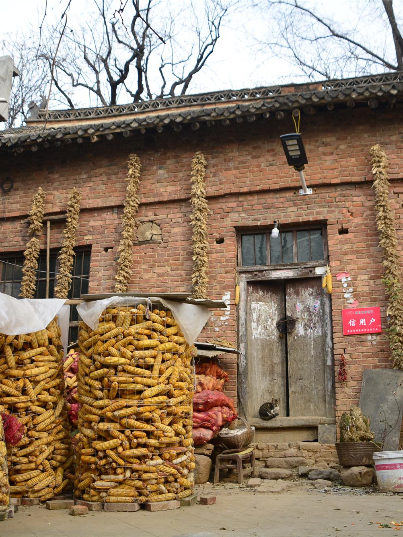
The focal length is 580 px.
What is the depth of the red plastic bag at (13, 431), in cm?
559.4
